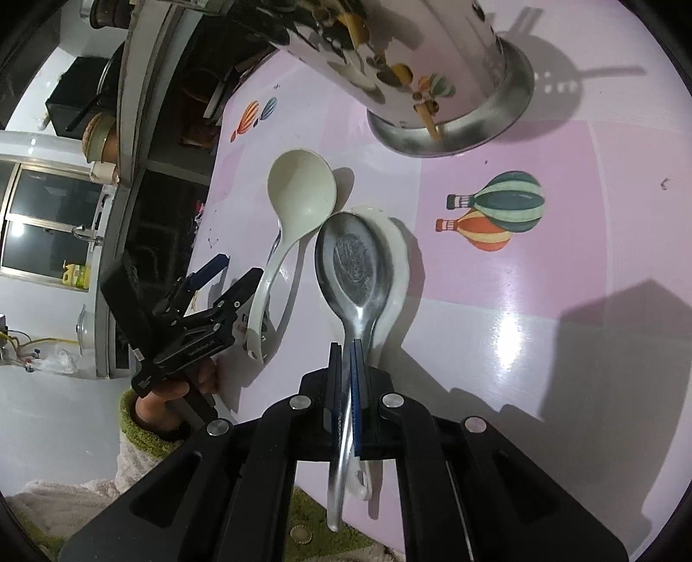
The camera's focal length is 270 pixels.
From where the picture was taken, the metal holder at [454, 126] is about 0.109m away.
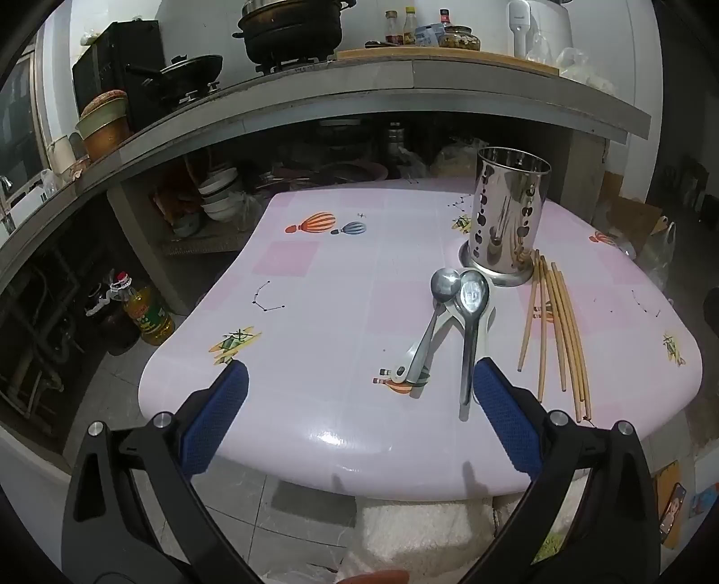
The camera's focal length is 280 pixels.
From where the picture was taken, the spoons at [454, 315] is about 0.301m away.
